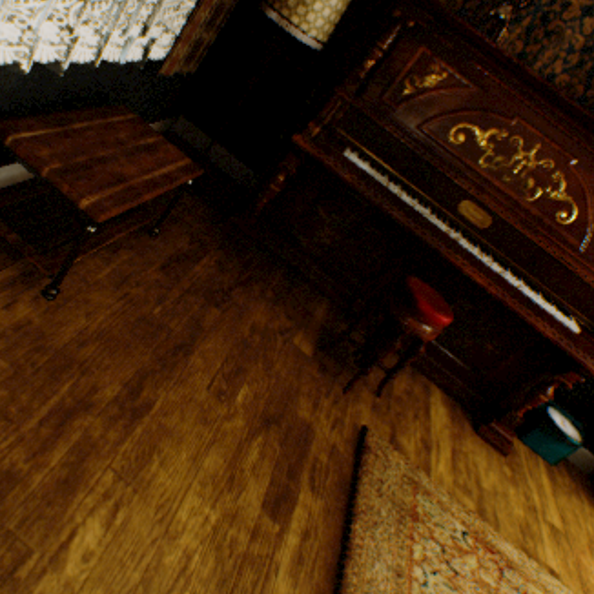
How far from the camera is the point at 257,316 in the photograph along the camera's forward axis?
372cm

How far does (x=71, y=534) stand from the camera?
75.3 inches

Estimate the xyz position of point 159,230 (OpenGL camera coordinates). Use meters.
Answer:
(-0.88, 0.42, -3.55)

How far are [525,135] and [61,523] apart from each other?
11.4 feet

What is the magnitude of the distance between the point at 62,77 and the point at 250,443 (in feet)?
6.61

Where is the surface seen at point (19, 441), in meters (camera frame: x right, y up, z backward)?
(-0.99, -0.51, -2.00)

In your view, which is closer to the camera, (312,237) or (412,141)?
(412,141)

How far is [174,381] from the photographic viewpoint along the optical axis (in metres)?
2.77

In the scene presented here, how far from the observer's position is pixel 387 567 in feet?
9.18

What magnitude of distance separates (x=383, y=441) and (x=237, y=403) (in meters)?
1.02

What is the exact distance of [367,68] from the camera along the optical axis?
3.83 meters

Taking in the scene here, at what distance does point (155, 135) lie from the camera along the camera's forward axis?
329 cm

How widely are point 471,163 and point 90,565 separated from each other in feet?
10.7

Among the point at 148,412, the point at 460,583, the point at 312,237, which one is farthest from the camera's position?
the point at 312,237

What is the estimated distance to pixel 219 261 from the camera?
12.8ft

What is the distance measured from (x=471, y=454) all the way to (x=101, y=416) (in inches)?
108

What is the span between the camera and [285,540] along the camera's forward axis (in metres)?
2.55

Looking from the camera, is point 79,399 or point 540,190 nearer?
point 79,399

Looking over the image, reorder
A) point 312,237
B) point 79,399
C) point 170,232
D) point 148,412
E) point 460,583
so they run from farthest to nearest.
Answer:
point 312,237 → point 170,232 → point 460,583 → point 148,412 → point 79,399

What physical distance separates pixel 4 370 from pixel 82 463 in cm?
47

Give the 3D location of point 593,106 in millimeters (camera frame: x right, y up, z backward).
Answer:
(2105, 1409, -4518)

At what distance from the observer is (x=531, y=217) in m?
4.05

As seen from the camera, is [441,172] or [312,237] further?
[312,237]
